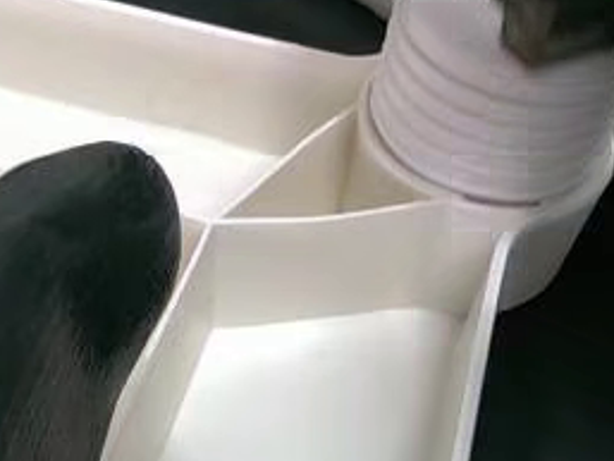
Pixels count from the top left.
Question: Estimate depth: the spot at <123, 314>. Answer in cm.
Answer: 8.6

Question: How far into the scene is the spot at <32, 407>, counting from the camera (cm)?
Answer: 6.9

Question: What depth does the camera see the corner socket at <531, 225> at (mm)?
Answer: 183

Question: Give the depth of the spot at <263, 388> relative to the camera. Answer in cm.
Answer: 18.2

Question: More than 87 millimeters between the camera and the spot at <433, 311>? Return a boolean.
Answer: True

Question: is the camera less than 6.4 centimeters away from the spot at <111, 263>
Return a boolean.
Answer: False

